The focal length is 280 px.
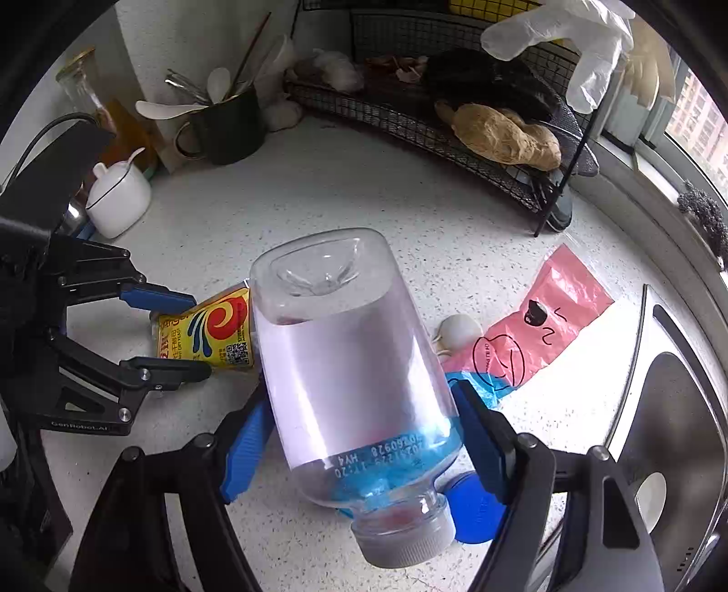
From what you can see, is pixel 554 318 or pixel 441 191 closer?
pixel 554 318

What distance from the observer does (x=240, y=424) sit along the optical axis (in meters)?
0.081

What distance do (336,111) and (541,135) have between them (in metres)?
0.241

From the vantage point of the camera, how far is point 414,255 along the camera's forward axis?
200 mm

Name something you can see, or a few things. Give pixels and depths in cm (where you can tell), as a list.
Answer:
- white lidded pot (118, 196)
- steel sink (674, 433)
- white glove (587, 50)
- pink plastic bag (546, 328): 12.5 cm
- blue cap (473, 510): 10.4 cm
- clear plastic bottle (351, 364)

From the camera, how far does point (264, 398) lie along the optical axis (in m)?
0.092

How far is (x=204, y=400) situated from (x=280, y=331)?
113 millimetres

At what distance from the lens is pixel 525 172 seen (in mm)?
184

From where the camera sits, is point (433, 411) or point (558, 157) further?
point (558, 157)

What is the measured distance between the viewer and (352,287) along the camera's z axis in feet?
0.317

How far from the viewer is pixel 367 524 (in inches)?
2.71

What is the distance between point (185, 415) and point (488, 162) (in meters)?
0.311

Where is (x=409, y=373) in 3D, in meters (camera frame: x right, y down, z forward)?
(0.014, 0.020, 0.087)

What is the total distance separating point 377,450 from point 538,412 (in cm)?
12.8

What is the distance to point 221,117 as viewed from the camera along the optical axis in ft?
0.743

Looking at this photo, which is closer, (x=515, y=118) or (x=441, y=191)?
(x=515, y=118)

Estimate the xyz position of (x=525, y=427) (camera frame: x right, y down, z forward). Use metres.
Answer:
(0.098, 0.073, 0.139)

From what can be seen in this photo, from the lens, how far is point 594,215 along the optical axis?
0.740ft
